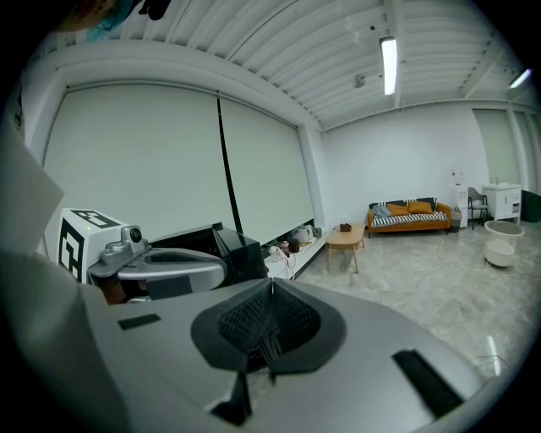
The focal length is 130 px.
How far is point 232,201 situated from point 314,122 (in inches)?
113.97

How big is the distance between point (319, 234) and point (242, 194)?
1.490 meters

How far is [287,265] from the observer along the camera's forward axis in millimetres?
1559

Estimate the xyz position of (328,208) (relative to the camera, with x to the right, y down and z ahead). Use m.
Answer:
(1.249, -0.168, 2.725)

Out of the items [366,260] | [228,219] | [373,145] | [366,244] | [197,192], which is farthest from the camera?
[373,145]

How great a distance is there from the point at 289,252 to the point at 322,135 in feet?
10.595

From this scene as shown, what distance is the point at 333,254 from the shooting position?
216.6 cm

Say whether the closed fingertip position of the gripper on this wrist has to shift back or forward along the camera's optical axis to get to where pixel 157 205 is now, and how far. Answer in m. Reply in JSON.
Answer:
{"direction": "forward", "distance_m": 0.706}

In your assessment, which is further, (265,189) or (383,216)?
(383,216)

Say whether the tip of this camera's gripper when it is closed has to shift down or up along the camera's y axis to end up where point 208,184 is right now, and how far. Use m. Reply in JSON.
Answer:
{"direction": "up", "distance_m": 0.356}

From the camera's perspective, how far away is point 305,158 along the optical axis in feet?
8.197

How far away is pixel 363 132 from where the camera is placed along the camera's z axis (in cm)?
237.2

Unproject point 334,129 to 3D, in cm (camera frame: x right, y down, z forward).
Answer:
(163.2, -228.4, 281.4)

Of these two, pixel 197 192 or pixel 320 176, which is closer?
pixel 197 192

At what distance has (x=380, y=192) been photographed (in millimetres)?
2486

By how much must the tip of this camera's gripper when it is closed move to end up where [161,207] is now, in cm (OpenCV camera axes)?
(-89.0, -12.0, 72.6)

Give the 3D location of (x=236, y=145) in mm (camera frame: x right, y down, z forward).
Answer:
(-432, -841, 1370)

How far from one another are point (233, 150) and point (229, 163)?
0.601 feet

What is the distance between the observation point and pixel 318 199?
253.2cm

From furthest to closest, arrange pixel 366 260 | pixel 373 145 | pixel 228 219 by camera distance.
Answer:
1. pixel 373 145
2. pixel 366 260
3. pixel 228 219

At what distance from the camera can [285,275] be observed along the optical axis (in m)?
1.536

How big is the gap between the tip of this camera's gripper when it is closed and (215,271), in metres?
0.052

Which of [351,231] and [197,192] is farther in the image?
[351,231]

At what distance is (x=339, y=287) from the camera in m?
1.317

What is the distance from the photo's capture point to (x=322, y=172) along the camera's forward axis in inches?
104.87

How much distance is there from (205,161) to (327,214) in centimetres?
245.9

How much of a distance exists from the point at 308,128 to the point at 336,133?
985 millimetres
